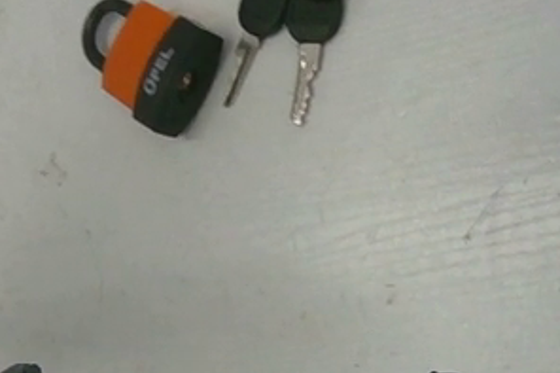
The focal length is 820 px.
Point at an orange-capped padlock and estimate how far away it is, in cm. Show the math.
Location: (161, 61)
Endpoints: (123, 104), (169, 13)
Size in the image = √((169 - 123)² + (104 - 13)²) = 102 px
True size ≈ 4.1 cm
Distance = focal length · true size / size in the image = 820 · 4.1 / 102 = 33.0 cm
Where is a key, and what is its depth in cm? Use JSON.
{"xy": [262, 14], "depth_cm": 32.7}
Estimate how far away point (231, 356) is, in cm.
34.0
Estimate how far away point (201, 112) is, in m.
0.35
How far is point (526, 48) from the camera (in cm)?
27.9
